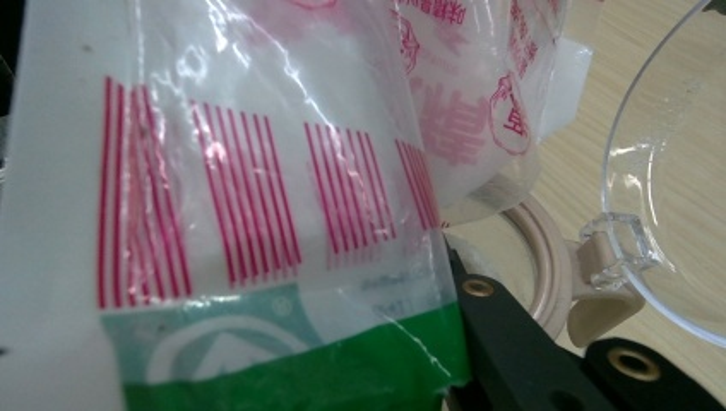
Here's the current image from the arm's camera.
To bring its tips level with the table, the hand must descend 4.1 inches.
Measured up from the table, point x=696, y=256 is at 0.0 inches.
